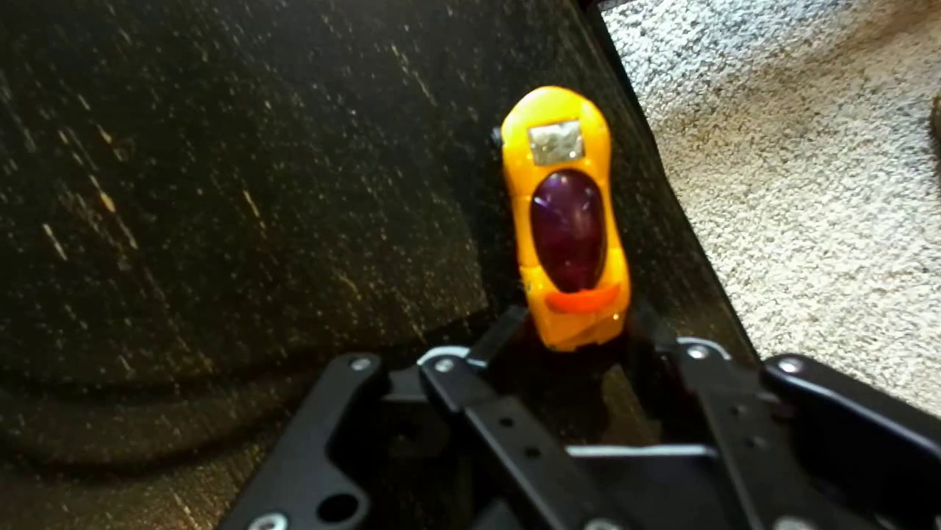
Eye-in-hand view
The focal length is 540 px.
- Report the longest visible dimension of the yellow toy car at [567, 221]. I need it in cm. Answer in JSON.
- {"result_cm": 7.1}
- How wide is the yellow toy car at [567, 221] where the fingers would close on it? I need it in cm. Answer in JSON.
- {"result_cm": 2.6}
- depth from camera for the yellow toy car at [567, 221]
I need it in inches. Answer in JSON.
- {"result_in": 5.5}
